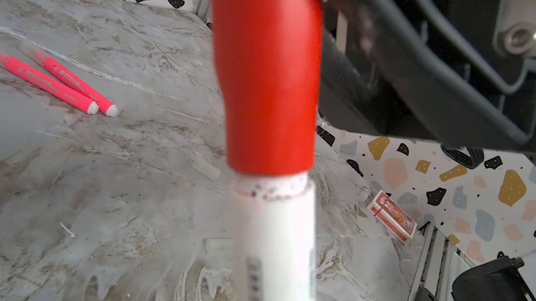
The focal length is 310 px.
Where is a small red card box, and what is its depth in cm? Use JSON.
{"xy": [392, 215], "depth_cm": 55.4}
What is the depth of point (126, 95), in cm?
42.1
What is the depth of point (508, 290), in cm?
31.3
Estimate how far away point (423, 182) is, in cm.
64.6
